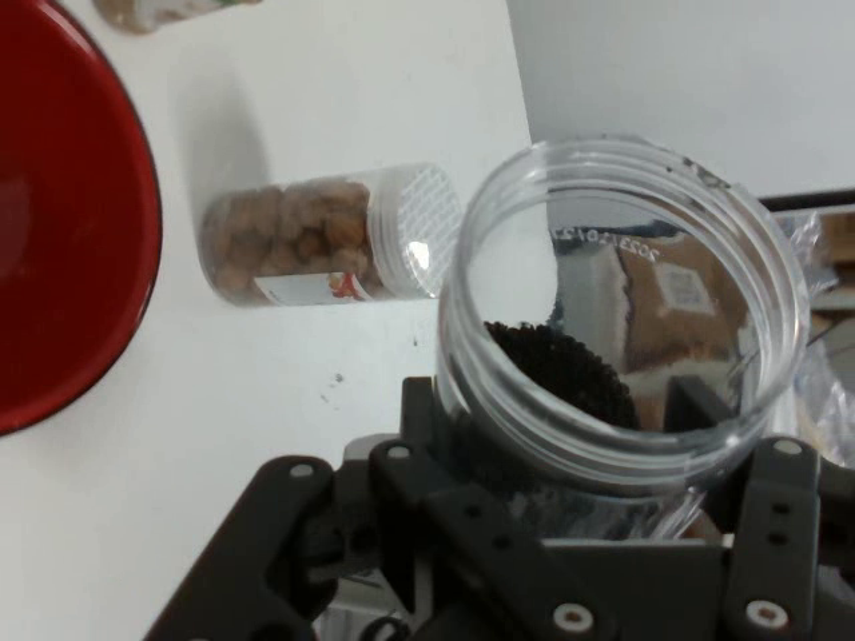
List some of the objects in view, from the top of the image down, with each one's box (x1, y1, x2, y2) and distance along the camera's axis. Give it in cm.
1. red bowl: [0, 0, 162, 434], 30.8 cm
2. jar of brown nuts: [199, 164, 462, 306], 35.6 cm

